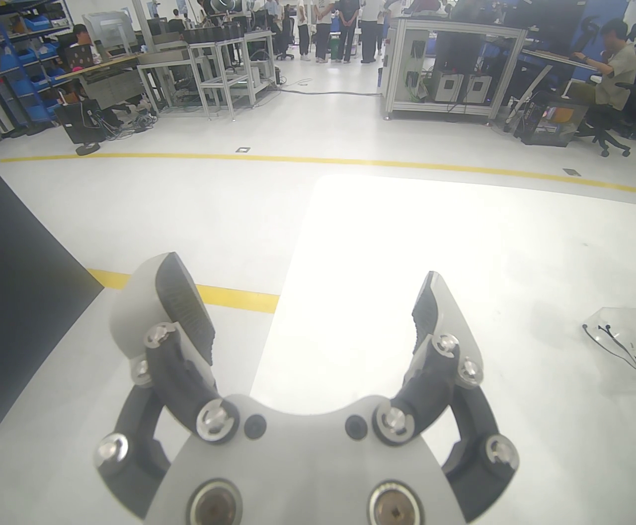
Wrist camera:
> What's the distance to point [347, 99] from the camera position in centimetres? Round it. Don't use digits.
Three hundred forty centimetres.
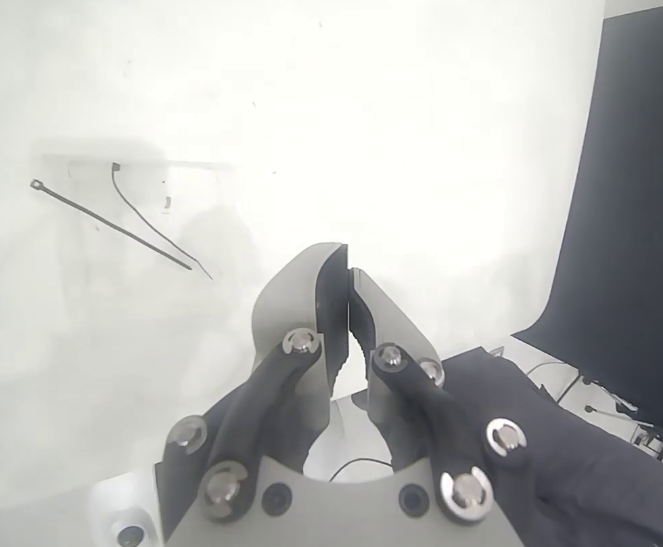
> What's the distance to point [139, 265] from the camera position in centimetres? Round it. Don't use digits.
Twenty-two centimetres.
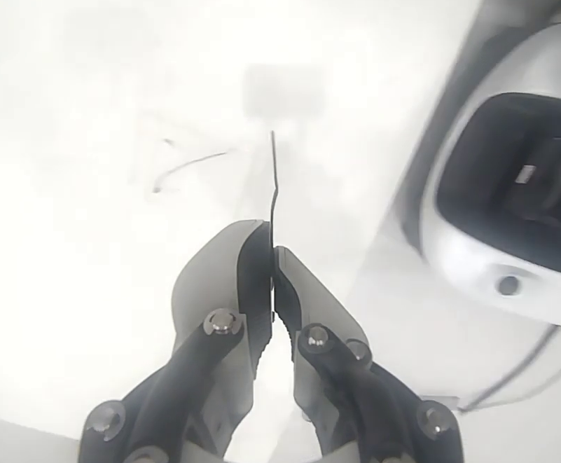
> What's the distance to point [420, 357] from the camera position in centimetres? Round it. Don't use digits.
One hundred thirty-one centimetres.
